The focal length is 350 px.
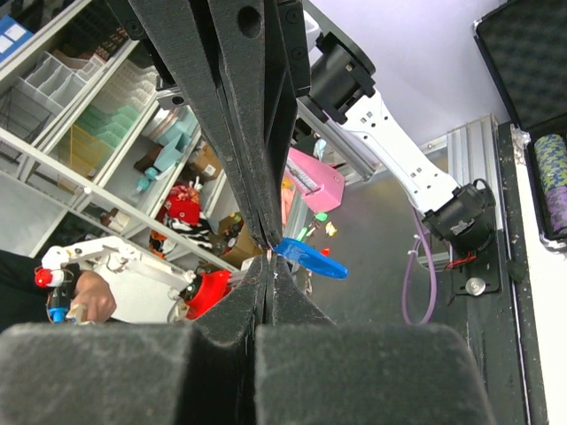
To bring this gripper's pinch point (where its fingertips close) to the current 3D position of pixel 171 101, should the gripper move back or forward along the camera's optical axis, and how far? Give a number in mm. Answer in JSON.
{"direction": "forward", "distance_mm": 29}

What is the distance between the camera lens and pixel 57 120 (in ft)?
5.684

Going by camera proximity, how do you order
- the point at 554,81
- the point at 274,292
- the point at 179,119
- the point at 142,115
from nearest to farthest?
1. the point at 274,292
2. the point at 554,81
3. the point at 142,115
4. the point at 179,119

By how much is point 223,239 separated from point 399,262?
172.5 centimetres

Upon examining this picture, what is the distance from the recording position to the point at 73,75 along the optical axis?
1.914 meters

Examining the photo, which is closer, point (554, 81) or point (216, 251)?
point (554, 81)

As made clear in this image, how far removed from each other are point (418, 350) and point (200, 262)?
2311mm

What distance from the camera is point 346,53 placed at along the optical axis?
40.7cm

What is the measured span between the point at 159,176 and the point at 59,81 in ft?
2.402

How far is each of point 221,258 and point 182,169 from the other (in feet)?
2.016

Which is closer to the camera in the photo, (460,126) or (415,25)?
(415,25)

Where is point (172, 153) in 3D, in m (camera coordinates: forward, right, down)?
(2.149, -0.703, -0.376)

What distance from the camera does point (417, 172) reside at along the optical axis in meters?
0.472

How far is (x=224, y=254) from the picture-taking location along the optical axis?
2.196 metres

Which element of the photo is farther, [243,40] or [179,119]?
[179,119]

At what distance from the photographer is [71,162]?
1.772m

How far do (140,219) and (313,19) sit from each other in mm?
1691

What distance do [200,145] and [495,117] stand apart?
1919mm

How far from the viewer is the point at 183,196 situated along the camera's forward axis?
2071mm

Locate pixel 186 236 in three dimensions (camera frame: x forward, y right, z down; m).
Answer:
(2.071, -0.592, 0.134)

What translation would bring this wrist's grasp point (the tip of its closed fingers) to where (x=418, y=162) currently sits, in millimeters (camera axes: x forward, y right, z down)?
(318, 185, -90)

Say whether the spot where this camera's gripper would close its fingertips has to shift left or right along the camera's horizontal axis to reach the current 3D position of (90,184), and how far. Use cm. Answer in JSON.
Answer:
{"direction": "left", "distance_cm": 97.2}

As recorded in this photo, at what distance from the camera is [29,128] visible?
1.767 meters

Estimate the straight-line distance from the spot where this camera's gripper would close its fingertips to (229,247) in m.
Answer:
2.095

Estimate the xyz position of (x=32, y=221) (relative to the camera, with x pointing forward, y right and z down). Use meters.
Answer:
(2.091, -1.542, 0.045)

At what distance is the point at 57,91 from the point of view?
72.01 inches

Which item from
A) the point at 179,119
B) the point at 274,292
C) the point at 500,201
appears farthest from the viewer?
the point at 179,119
